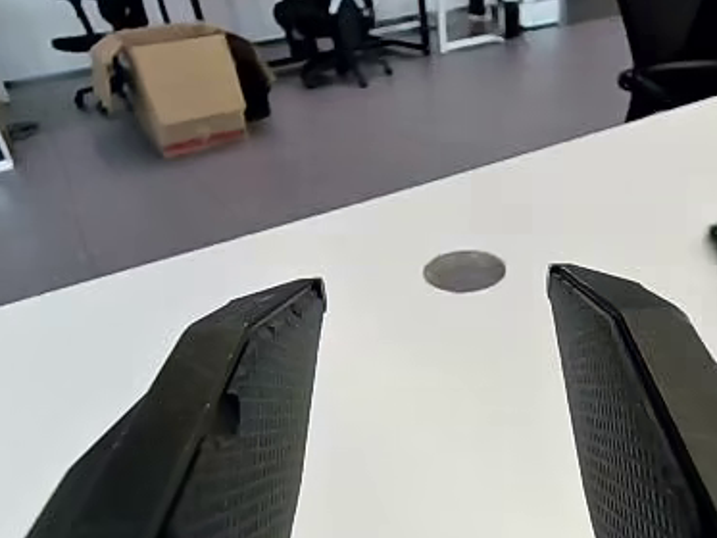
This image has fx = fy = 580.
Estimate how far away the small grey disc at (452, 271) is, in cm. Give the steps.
Physical size ≈ 5.6 cm
Edge pixels: (423, 271), (504, 271)
Apparent size = 504 − 423 = 81 px
Distance = focal length × physical size ÷ apparent size = 580 × 5.6 ÷ 81 = 40.1 cm
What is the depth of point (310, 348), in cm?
9.6
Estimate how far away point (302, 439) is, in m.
0.091
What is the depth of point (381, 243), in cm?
45.1
